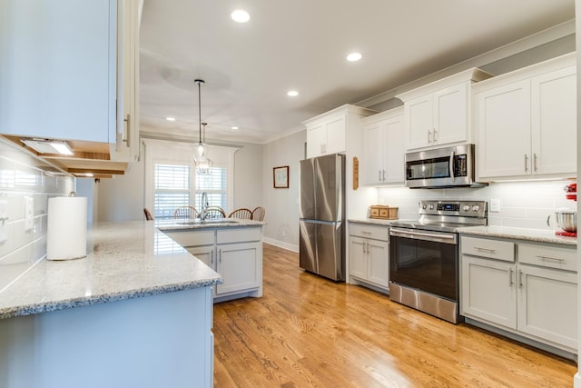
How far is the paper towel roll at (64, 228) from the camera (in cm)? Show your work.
Opposite edges: (67, 196), (66, 260)
True span ≈ 27.2 cm
Span in pixels = √((67 - 66)² + (260 - 196)²) = 64 px
Focal length ≈ 290 px
Distance = focal length · true span / span in pixels = 290 · 27.2 / 64 = 123.2 cm
